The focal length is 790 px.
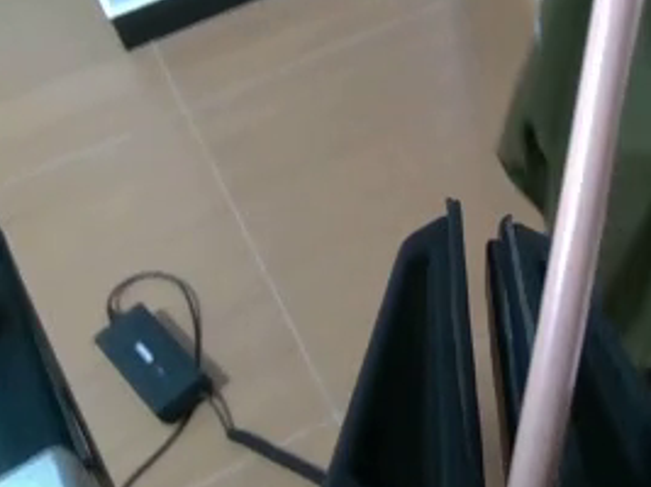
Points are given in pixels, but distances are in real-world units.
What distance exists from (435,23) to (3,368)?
1.362m

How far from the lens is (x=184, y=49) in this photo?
183.4 centimetres

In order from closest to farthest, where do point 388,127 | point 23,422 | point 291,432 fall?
1. point 23,422
2. point 291,432
3. point 388,127

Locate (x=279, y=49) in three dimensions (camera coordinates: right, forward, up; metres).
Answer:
(-0.095, 1.754, 0.418)

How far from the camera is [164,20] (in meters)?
1.905

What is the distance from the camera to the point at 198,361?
132.8 centimetres

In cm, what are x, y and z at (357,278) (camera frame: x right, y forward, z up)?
(5.7, 134.6, -6.0)

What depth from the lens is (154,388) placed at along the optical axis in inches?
49.47

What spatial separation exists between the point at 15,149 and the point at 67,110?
0.136 m

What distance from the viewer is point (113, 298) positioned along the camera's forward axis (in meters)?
1.464

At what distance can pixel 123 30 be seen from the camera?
1892 millimetres

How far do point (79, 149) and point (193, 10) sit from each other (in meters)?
0.444

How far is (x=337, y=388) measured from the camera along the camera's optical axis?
1236mm

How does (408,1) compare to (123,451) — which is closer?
(123,451)

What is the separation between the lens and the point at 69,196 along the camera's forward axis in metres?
1.653

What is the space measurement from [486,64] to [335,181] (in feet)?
1.282

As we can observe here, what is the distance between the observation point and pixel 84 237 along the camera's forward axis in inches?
61.88

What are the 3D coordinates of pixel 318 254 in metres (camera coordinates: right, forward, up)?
(-0.009, 1.401, -0.020)

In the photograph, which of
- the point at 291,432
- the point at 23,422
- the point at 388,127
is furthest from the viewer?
the point at 388,127

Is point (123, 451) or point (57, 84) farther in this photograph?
point (57, 84)

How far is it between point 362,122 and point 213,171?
0.305 metres

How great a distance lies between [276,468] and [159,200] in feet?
2.054
